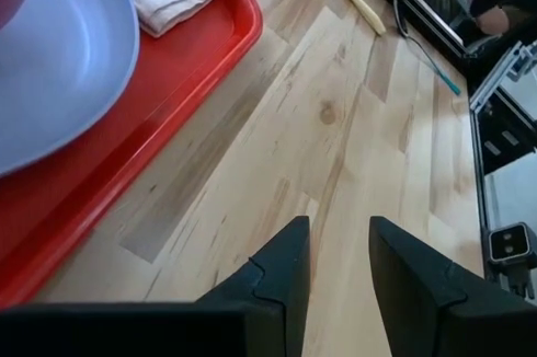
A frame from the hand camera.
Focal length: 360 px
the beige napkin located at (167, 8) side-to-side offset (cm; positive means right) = -12.7
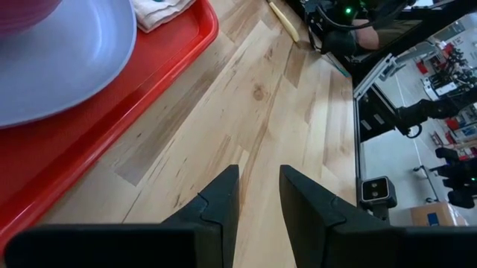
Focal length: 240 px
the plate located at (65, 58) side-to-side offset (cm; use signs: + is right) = -15.8
